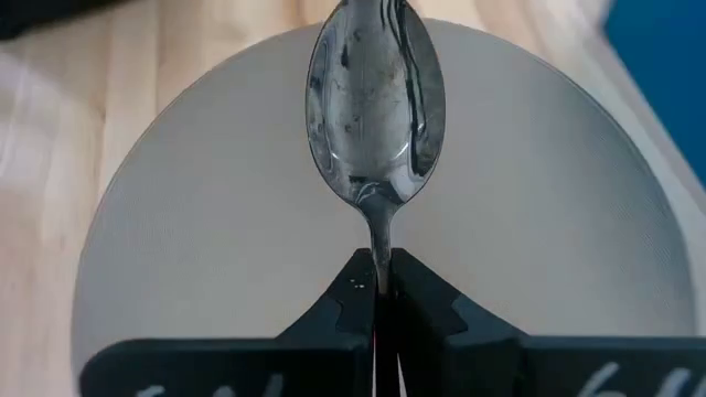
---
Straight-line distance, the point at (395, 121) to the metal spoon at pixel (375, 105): 0.7 centimeters.
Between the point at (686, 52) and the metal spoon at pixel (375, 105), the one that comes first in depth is the metal spoon at pixel (375, 105).
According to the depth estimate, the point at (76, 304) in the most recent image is 24.3 centimeters from the camera.
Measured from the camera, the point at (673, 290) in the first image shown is 19.7 centimeters away.
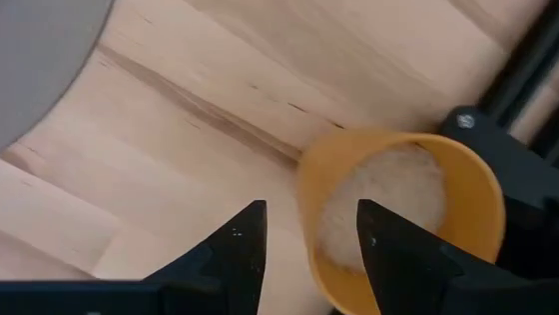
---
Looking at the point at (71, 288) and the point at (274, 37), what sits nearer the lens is the point at (71, 288).
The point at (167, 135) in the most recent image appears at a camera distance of 21.0 centimeters.
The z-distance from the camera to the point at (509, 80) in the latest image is 21.9 centimeters.
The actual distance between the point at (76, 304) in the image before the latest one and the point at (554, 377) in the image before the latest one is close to 29.8 centimeters.
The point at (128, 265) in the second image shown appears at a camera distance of 22.6 centimeters.
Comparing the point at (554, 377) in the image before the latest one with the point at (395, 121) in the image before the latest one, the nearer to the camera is the point at (554, 377) in the image before the latest one.
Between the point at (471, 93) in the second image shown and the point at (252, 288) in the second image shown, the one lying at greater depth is the point at (471, 93) in the second image shown.
